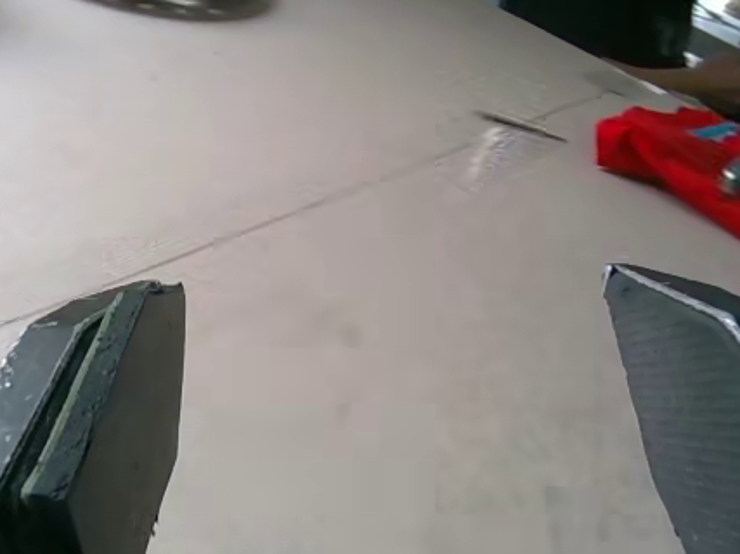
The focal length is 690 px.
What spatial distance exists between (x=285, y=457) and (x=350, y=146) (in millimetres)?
195

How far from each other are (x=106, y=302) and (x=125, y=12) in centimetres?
35.7

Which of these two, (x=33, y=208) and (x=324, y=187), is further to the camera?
(x=324, y=187)

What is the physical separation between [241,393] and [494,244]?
15.4 cm

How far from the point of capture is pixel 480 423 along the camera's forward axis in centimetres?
22.0

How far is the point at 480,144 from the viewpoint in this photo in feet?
1.30

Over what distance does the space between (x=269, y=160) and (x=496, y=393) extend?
0.481 feet

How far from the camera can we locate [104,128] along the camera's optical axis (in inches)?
11.13

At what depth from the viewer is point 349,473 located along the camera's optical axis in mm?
188

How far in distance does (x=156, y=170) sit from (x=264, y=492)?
0.15 m

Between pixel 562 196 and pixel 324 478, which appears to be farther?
pixel 562 196

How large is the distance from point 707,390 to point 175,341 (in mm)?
68

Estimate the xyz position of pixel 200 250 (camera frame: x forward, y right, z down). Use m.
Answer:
(0.242, -0.061, -0.010)

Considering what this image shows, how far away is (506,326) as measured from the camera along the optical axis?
26.4 centimetres

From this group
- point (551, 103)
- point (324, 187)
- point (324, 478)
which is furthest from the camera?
point (551, 103)

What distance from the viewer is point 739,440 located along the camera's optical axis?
74 mm

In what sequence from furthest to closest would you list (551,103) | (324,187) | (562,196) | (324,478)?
1. (551,103)
2. (562,196)
3. (324,187)
4. (324,478)

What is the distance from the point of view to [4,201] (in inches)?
9.02

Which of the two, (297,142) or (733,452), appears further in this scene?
(297,142)

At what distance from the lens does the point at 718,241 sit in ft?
1.28

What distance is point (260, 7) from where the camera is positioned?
1.507 ft

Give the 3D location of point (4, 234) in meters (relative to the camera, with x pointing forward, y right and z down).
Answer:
(0.217, -0.121, -0.014)

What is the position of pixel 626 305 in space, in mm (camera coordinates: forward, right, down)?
(102, 37, 4)
